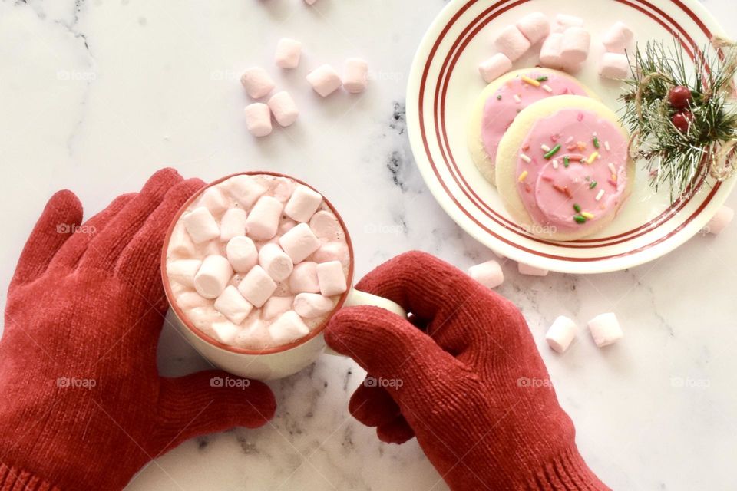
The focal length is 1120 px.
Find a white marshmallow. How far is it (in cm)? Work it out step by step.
Position in the image: (264, 219)
Opposite edges: (254, 238), (274, 198)
Size in pixels = √((274 - 254)² + (238 - 198)²) = 45 px
Real size ≈ 2.0 cm
Depth = focal length × real size / size in pixels = 1120 × 2.0 / 45 = 49.8 cm
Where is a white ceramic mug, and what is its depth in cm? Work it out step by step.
Position in the image: (267, 355)
Opposite edges: (173, 323), (405, 314)
Size in pixels = √((405 - 173)² + (323 - 314)²) = 232 px
Real size ≈ 10.4 cm
Depth = focal length × real size / size in pixels = 1120 × 10.4 / 232 = 50.2 cm
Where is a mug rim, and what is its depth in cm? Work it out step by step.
Position in the image: (237, 348)
Opposite edges: (162, 276), (352, 268)
Size in pixels = √((352 - 162)² + (276 - 268)²) = 190 px
Real size ≈ 8.3 cm
Depth = focal length × real size / size in pixels = 1120 × 8.3 / 190 = 48.9 cm
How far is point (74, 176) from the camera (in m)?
0.600
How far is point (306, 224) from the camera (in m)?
0.499
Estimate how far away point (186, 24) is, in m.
0.616
